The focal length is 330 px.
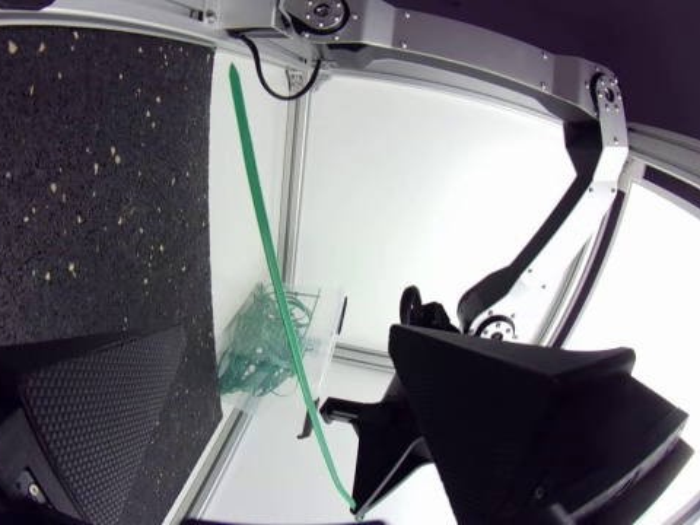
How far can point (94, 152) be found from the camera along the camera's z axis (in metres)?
0.161

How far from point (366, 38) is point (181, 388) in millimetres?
431

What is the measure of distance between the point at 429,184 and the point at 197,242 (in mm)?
520

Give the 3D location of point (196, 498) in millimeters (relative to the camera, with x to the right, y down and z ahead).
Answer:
(-256, 442, 448)

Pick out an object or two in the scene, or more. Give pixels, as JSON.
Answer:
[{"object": "green cable tie", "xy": [276, 277]}]

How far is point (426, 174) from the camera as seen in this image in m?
0.692

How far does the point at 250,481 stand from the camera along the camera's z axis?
0.544m

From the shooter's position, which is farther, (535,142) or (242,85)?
(535,142)

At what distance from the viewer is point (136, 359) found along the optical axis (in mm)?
73

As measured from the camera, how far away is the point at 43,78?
0.325 ft

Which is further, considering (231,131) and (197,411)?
(197,411)

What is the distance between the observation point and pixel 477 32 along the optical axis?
21.1cm

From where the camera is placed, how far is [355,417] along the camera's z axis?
0.908 feet

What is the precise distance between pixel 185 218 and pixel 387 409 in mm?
264

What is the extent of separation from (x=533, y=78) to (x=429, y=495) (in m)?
0.743

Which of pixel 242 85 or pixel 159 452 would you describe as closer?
pixel 159 452

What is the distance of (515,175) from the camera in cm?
66.7

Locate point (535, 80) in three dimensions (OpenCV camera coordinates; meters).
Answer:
(0.168, -0.148, 0.221)
